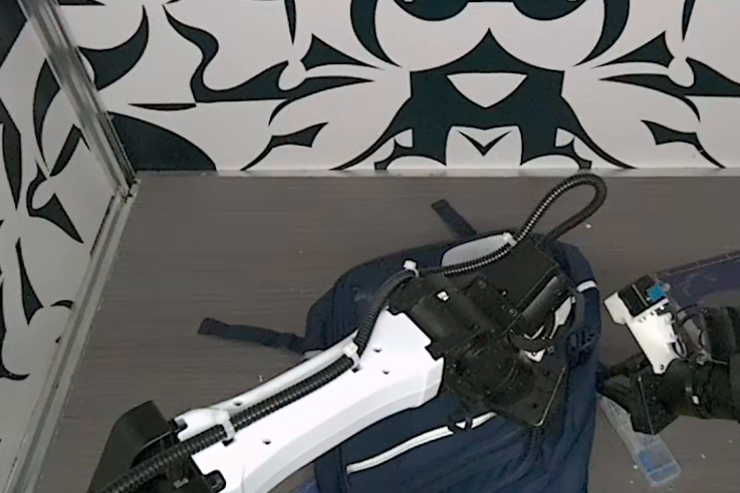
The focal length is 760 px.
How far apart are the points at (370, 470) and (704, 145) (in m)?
0.782
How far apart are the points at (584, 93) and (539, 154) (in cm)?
13.1
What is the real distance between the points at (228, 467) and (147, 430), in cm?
5.6
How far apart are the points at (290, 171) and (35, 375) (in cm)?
48.7
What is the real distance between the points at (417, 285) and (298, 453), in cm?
15.2
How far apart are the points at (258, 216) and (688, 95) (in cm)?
70.2
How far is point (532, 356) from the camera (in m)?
0.714
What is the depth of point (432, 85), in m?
1.159
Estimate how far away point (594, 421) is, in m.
0.806
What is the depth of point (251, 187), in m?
1.267
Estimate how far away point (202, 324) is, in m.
1.052
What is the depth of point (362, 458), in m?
0.842
